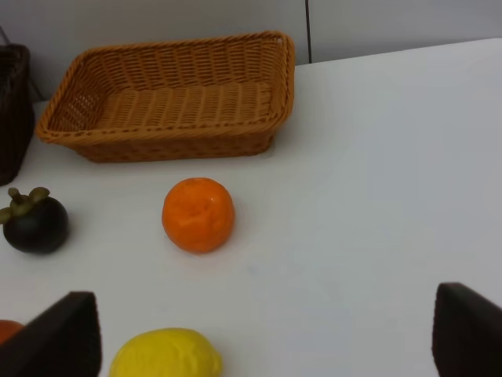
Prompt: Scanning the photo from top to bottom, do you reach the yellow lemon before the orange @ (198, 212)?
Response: no

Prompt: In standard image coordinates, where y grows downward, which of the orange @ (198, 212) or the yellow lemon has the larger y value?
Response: the yellow lemon

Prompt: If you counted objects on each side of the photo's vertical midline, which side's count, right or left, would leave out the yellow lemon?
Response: right

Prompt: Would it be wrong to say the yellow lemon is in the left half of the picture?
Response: no

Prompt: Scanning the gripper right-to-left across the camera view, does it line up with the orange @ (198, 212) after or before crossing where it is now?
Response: after

